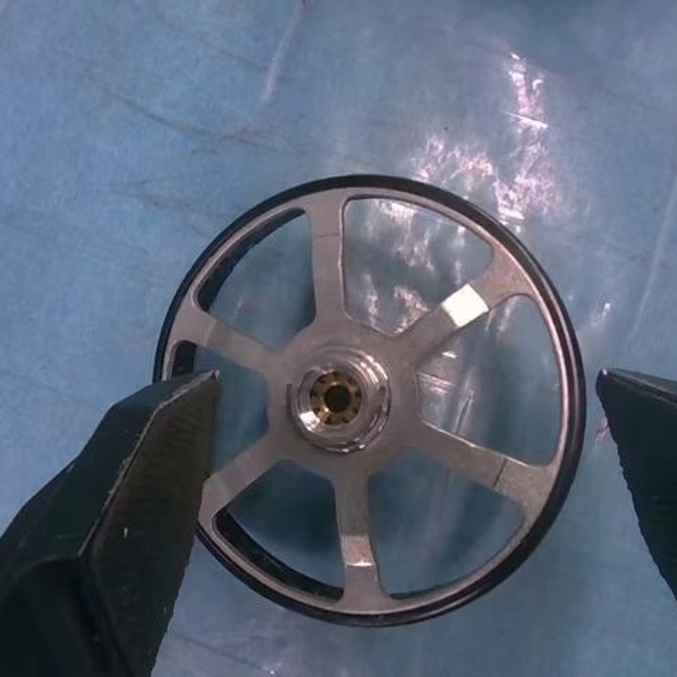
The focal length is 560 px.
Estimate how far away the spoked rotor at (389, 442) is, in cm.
10.5
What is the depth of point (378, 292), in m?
0.132
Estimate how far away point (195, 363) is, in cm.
12.7
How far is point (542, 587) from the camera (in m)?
0.125
